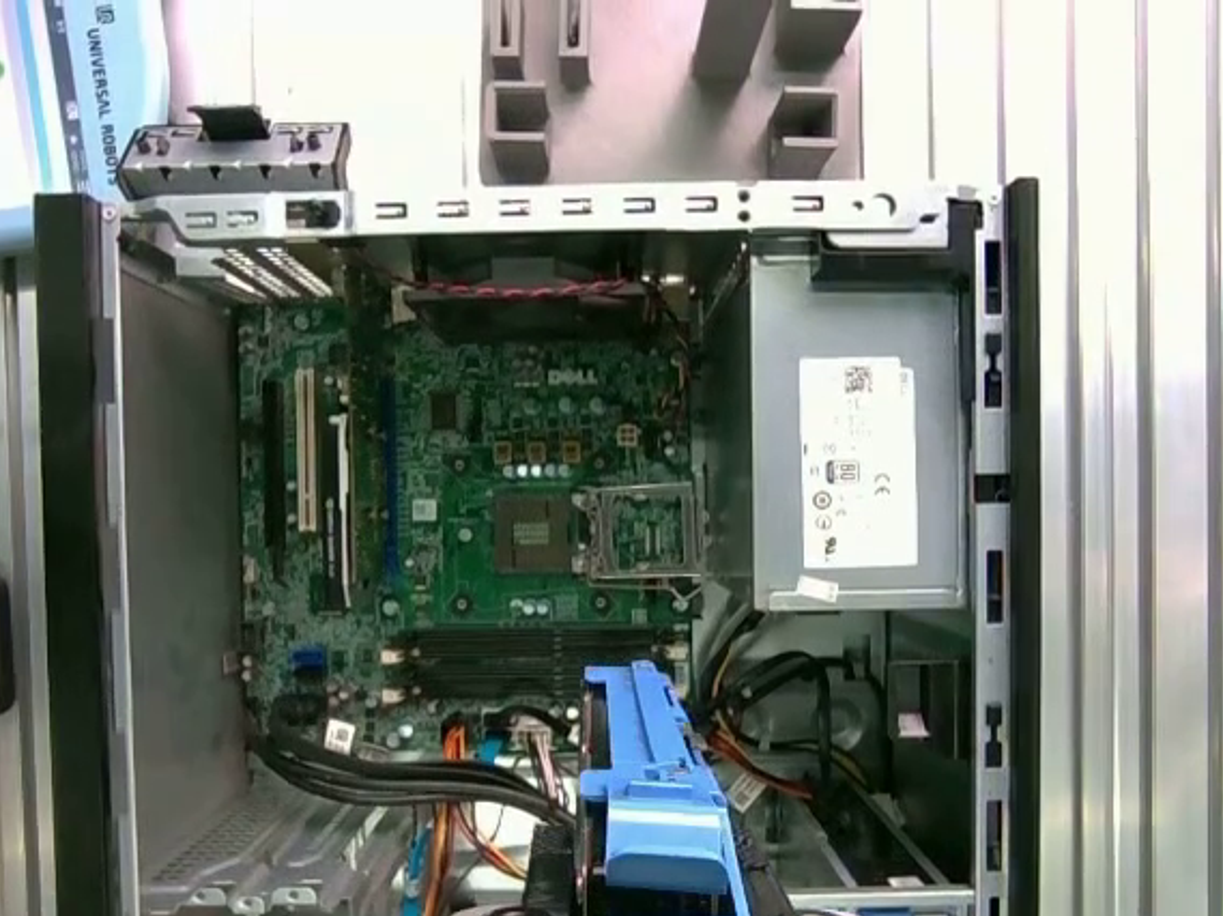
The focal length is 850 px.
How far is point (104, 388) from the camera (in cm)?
30.6
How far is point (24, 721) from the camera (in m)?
0.48
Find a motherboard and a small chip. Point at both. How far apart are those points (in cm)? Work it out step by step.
Motherboard: at (471, 517), depth ≈ 45.7 cm
Small chip: at (422, 506), depth ≈ 45.7 cm
Difference across the image ≈ 2.7 cm
Depth difference = 45.7 − 45.7 = 0.0 cm
Distance = √(difference across the image² + depth difference²) = √(2.7² + 0.0²) = 2.7 cm
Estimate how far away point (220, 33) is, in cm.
46.8
